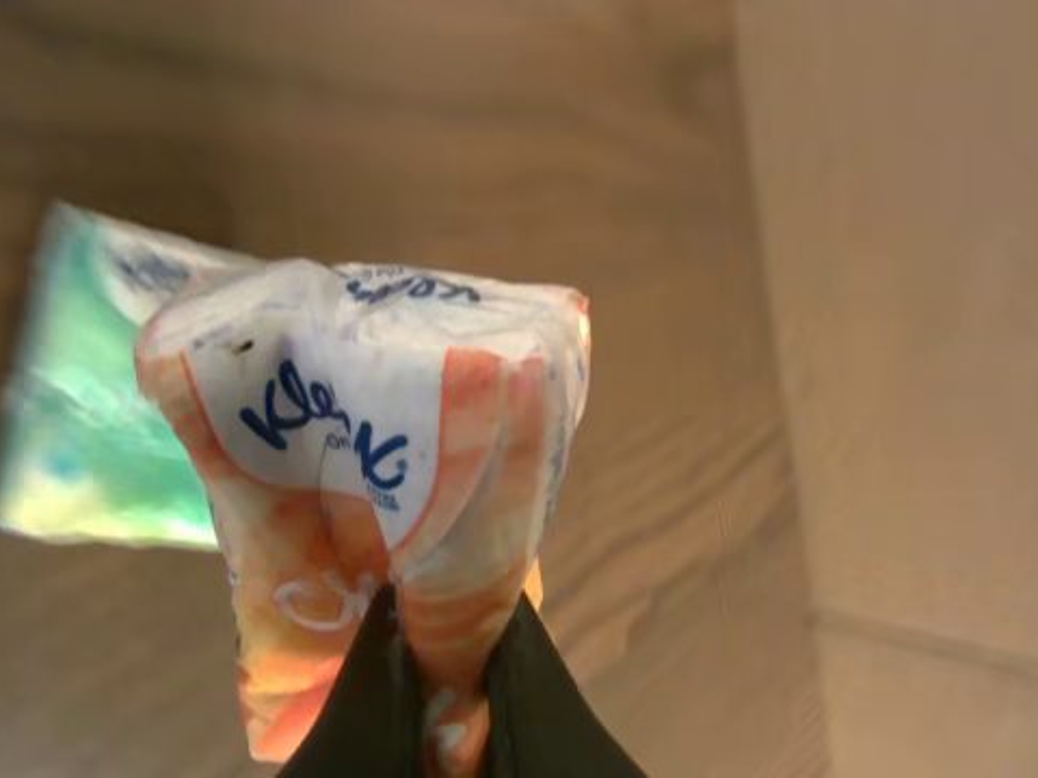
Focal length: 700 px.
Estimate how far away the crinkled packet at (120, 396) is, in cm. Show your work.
Physical span ≈ 8.4 cm
Edges: (99, 539), (146, 229)
Span in the image = √((146 - 99)² + (539 - 229)²) = 314 px
Depth = focal length × physical span / span in the image = 700 × 8.4 / 314 = 18.7 cm
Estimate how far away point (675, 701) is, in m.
0.358
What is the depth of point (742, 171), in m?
0.406
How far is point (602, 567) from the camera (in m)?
0.325
